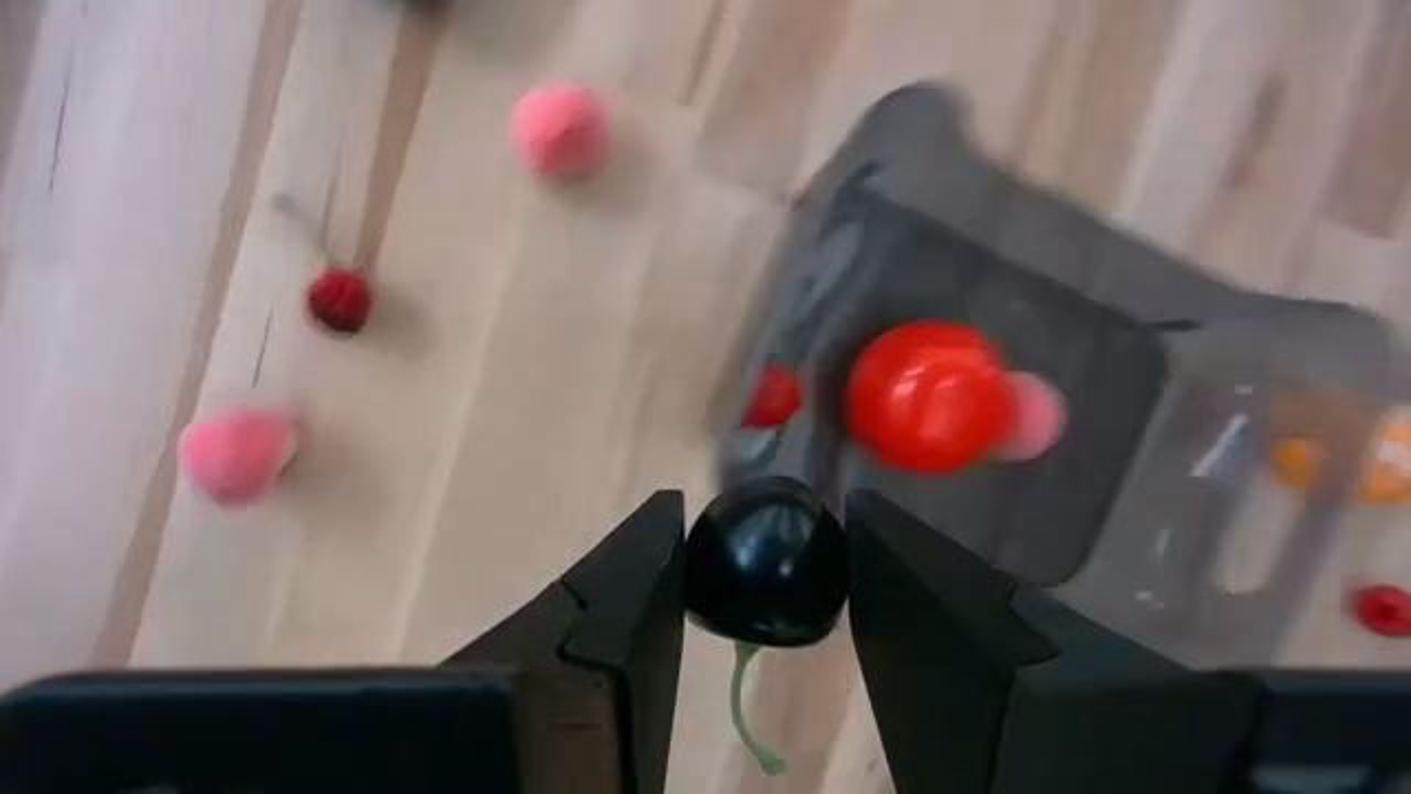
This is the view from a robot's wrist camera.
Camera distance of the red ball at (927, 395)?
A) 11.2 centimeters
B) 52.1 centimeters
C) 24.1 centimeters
C
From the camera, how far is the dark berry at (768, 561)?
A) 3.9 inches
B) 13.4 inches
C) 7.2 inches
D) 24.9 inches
A
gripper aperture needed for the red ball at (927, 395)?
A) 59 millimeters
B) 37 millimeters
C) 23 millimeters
A
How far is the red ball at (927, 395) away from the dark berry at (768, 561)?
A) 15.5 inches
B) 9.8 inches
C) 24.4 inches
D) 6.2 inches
D
